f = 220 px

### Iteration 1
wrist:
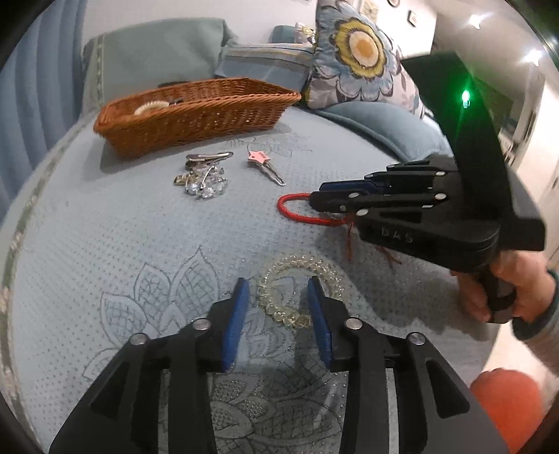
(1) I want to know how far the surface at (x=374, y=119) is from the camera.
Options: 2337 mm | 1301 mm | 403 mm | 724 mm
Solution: 403 mm
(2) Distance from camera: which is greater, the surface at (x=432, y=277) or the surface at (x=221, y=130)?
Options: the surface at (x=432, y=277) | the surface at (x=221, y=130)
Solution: the surface at (x=221, y=130)
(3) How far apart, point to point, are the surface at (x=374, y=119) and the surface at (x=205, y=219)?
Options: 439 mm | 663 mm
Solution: 439 mm

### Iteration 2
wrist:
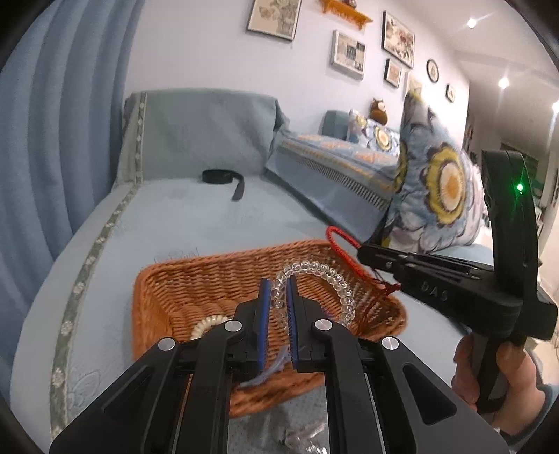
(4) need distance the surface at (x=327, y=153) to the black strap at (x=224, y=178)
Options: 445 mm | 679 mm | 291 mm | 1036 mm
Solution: 445 mm
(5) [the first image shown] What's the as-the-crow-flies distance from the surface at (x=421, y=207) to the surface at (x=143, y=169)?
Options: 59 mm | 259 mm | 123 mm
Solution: 259 mm
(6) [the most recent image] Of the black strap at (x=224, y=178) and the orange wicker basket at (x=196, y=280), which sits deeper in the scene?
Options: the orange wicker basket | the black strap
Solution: the black strap
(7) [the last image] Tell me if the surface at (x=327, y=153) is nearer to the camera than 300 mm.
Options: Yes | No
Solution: No
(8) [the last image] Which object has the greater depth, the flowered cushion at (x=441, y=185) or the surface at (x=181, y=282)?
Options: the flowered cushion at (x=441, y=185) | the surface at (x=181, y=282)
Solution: the flowered cushion at (x=441, y=185)
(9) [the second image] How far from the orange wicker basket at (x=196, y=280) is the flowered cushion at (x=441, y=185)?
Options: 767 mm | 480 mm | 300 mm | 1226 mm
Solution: 480 mm
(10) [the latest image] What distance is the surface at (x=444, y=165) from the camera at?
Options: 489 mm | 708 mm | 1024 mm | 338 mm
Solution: 338 mm
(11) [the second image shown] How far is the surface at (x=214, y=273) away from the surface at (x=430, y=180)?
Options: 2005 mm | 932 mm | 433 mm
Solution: 433 mm
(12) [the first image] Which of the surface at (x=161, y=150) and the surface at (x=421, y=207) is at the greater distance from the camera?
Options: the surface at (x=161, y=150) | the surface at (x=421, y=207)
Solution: the surface at (x=161, y=150)
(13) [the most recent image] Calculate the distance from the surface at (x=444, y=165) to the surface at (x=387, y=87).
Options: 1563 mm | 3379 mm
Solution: 1563 mm
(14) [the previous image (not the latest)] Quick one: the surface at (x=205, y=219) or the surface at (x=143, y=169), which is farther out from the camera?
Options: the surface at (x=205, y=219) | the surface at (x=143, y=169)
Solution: the surface at (x=143, y=169)
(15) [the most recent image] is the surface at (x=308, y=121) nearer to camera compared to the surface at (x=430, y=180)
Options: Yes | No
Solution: No
